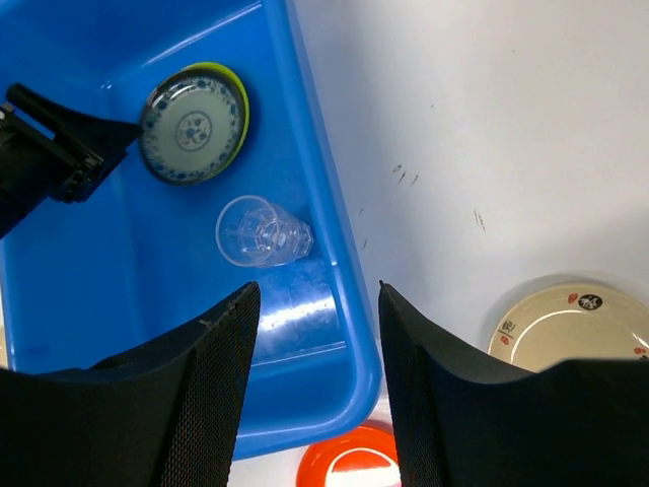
lens-to-point at <16, 305> distance: 409 mm.
larger camera distance the point at <104, 388> or the point at <466, 179>: The point at <466, 179>.
estimated depth of the point at <367, 48>: 448 mm.
the point at <367, 48> → the point at <605, 71> length: 238 mm.
the point at <627, 75> depth estimate: 361 mm.
depth at the point at <605, 71>: 367 mm.
real distance the point at <104, 388> to the point at <88, 301>: 503 mm.
measured depth of the point at <88, 301>: 475 mm.
